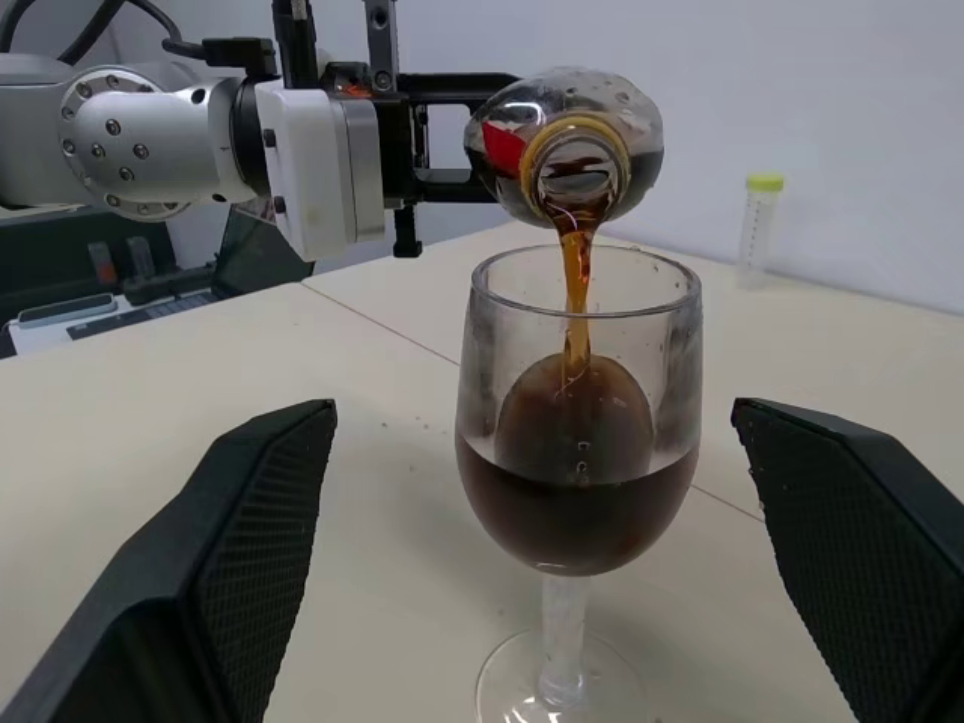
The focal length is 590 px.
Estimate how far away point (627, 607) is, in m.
0.26
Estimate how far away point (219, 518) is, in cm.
6.2
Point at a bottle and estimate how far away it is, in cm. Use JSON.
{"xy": [570, 134], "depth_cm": 15.6}
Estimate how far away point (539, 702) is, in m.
0.23
